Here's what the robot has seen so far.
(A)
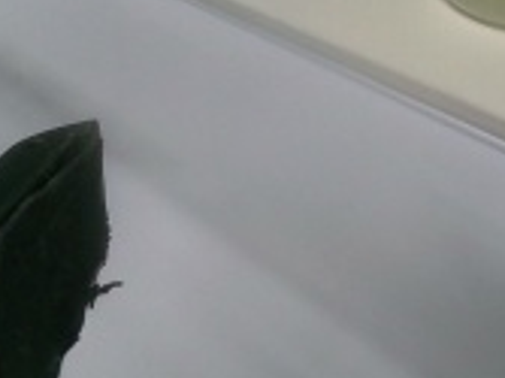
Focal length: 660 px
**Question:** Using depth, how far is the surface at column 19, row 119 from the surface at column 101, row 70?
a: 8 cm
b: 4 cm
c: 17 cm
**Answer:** b

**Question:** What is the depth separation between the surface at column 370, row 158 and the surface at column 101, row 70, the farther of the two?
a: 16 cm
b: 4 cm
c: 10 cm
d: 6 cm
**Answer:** d

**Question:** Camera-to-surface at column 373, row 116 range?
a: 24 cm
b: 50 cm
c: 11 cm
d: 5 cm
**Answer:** a

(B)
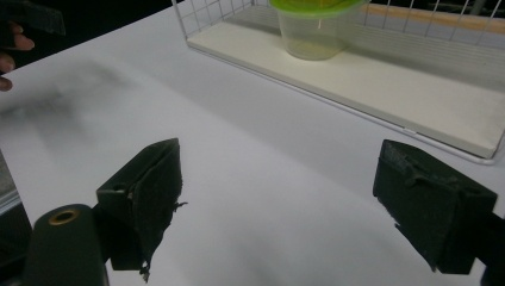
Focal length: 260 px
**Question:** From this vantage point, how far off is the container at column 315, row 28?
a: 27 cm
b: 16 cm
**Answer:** a

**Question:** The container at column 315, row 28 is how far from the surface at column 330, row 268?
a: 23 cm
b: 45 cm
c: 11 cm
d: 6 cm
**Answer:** a

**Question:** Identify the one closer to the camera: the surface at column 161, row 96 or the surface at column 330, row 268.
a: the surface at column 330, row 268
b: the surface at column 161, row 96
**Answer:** a

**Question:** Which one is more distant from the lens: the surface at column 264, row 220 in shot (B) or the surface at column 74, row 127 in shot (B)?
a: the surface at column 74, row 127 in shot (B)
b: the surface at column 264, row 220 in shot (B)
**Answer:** a

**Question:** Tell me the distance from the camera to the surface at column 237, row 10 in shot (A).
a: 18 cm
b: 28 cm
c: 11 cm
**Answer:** b

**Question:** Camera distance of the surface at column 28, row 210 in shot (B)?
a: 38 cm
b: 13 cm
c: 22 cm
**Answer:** c

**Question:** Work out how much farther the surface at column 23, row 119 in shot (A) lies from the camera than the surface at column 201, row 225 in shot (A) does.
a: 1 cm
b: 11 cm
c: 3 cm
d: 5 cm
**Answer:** d

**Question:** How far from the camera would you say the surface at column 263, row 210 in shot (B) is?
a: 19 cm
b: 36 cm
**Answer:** a

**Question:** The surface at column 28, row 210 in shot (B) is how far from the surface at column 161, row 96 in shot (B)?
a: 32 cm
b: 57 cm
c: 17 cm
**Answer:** c

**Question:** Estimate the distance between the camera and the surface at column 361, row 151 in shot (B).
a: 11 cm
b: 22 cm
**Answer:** b

